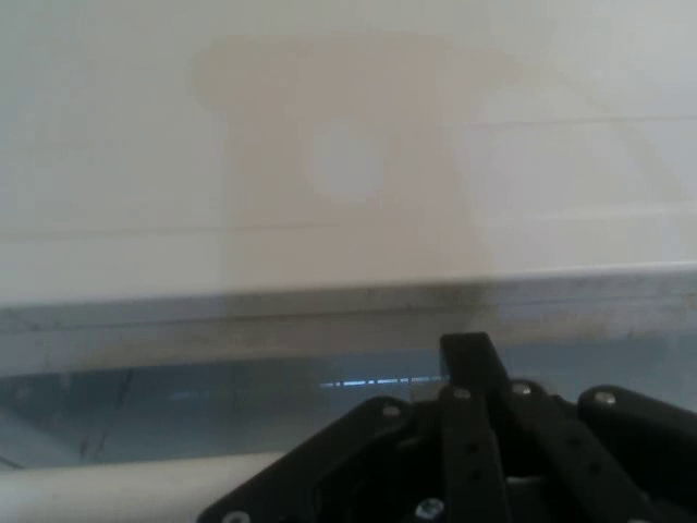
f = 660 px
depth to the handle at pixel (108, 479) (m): 0.179
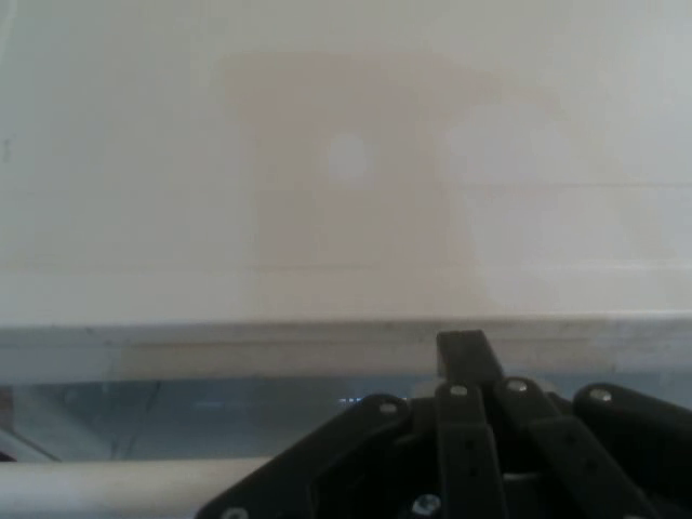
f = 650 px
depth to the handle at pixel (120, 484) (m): 0.212
